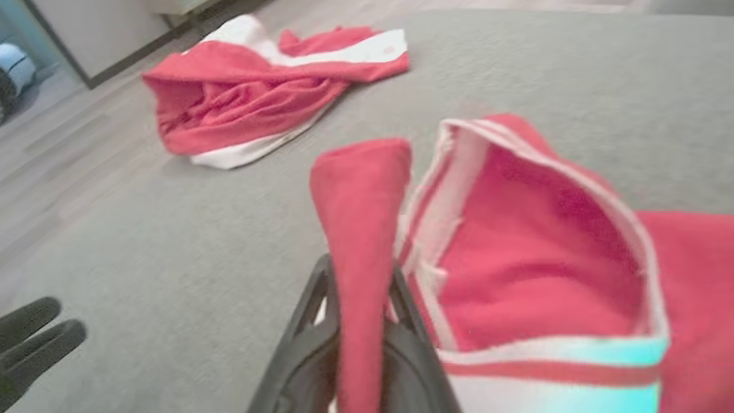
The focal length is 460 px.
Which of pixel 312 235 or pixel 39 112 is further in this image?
pixel 39 112

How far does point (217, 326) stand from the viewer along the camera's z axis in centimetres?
22.1

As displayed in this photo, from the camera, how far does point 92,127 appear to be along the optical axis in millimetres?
1694

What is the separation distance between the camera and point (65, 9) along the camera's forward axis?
1802 millimetres

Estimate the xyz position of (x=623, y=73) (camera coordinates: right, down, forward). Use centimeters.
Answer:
(14.2, -7.4, 26.0)

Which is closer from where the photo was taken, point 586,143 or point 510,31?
point 586,143

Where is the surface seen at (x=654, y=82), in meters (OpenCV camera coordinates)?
(0.150, -0.065, 0.245)

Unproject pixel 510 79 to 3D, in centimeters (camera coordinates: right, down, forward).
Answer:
(9.0, -8.0, 29.4)

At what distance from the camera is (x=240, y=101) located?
336 mm

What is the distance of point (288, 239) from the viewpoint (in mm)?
247

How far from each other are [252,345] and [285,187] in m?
0.111

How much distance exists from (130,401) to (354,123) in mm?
211

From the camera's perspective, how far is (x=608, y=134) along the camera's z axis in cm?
22.2

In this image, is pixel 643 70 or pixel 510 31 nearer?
pixel 643 70

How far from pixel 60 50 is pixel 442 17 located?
199.7 cm

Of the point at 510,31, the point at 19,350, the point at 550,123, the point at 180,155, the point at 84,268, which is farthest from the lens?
the point at 180,155

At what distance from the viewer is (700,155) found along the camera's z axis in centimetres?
19.4

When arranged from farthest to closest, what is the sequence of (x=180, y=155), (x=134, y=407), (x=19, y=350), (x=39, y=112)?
1. (x=39, y=112)
2. (x=180, y=155)
3. (x=134, y=407)
4. (x=19, y=350)

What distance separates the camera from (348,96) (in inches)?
13.82

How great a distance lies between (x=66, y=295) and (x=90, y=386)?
9.8cm

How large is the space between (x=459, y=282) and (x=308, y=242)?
98 millimetres

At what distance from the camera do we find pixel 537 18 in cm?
36.5

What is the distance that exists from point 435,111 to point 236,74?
6.07 inches
